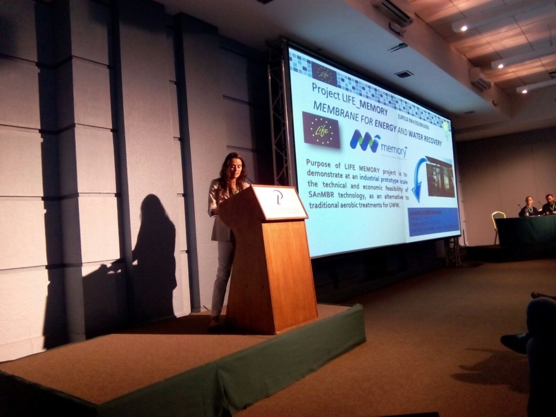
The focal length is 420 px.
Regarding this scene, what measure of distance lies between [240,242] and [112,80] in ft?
5.51

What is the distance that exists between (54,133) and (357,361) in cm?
261

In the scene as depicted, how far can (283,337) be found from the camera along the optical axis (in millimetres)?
2312

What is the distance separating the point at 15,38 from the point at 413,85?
17.6ft

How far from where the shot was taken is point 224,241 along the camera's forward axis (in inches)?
107

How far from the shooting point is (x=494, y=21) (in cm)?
544

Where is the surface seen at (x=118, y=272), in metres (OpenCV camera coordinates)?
(-1.17, 0.47, 3.11)

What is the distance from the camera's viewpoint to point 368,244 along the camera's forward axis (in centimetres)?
503

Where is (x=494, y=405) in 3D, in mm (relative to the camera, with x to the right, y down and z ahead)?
(983, 894, 1916)

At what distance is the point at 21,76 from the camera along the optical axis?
288cm

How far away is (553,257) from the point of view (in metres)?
8.24

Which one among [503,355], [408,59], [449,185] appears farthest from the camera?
[449,185]

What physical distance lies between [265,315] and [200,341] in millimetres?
393

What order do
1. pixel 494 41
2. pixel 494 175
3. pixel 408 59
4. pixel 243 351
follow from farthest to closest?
1. pixel 494 175
2. pixel 494 41
3. pixel 408 59
4. pixel 243 351

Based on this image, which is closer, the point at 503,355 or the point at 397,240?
the point at 503,355

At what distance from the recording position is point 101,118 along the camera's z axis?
10.1 feet

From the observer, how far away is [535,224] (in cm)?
807

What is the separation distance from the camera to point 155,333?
2.73 meters

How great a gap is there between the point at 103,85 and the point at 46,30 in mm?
541

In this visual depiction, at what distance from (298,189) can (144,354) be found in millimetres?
2315

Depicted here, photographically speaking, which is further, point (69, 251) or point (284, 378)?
point (69, 251)

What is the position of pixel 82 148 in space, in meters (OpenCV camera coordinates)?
(-1.35, -0.42, 2.93)

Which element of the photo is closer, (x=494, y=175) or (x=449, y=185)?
(x=449, y=185)
